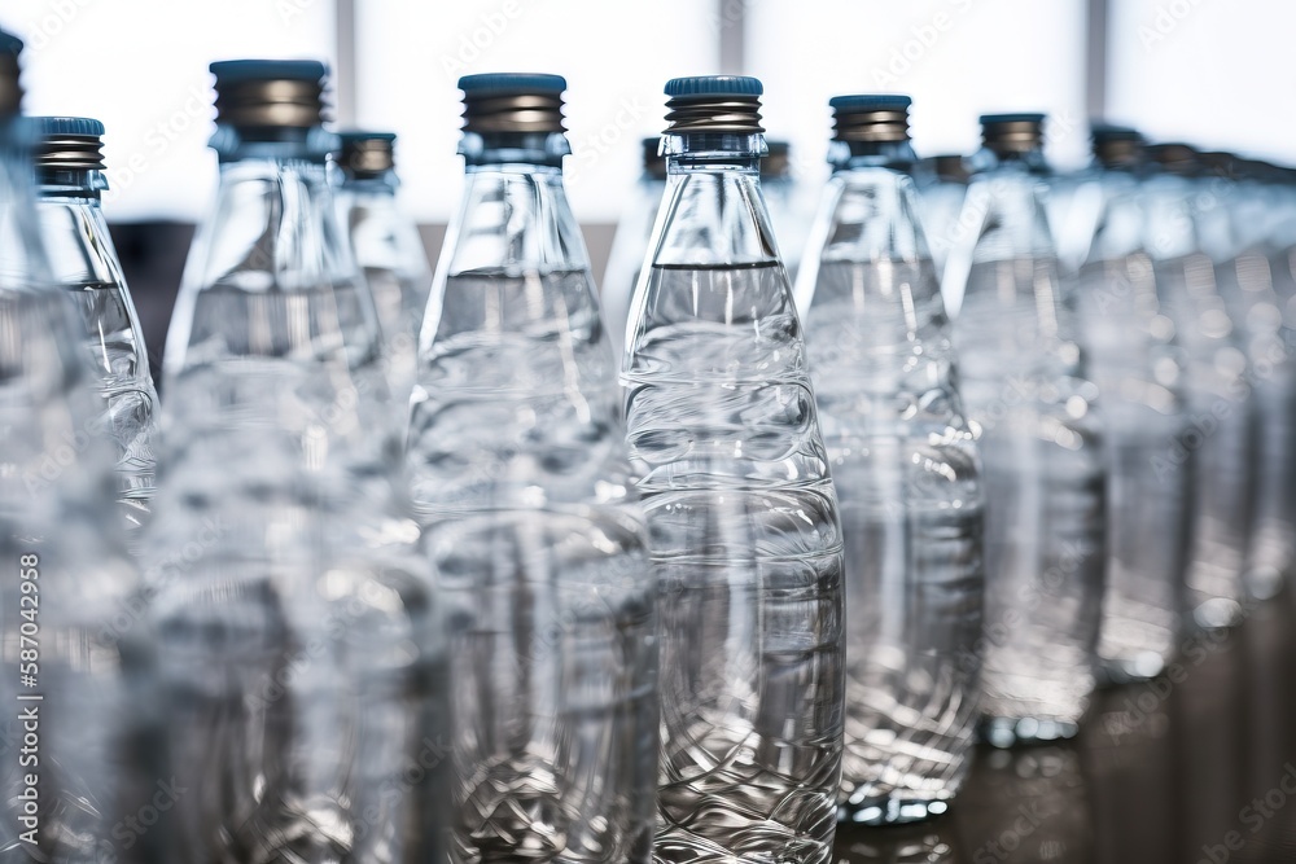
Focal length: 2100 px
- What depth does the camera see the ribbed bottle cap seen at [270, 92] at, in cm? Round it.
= 55
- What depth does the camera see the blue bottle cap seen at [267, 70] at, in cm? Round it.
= 55
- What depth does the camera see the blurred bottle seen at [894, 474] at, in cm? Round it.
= 78
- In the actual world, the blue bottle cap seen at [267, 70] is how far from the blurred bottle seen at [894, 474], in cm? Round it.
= 32
